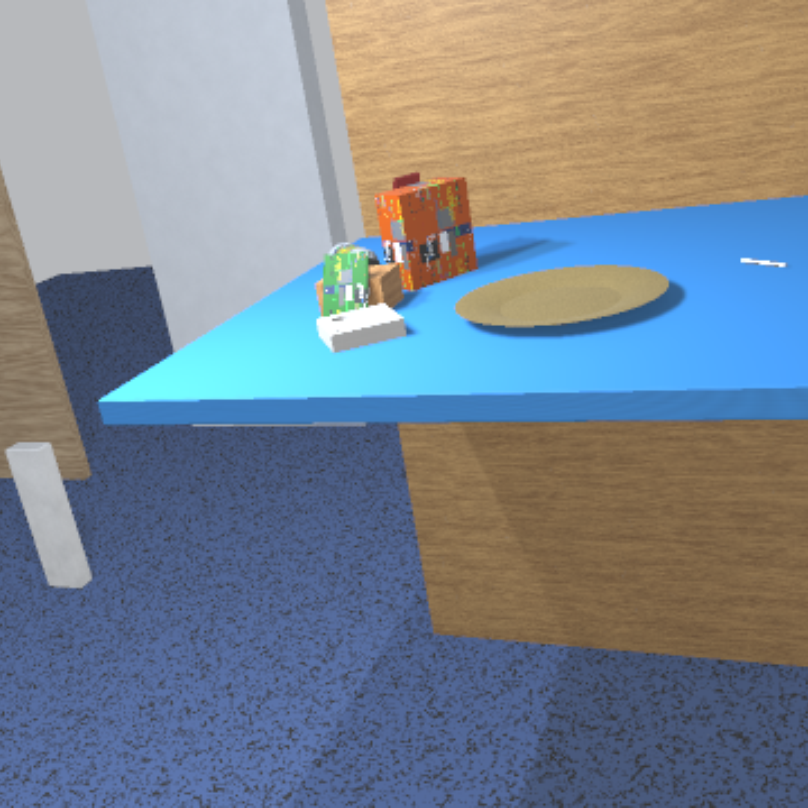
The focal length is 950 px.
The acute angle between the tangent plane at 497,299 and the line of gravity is 77°.
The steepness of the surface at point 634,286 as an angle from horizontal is 13°.
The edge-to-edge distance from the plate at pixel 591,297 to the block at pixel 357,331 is 58 mm.
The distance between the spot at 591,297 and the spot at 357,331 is 262 mm.
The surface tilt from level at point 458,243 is 90°.
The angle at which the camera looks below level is 20°.
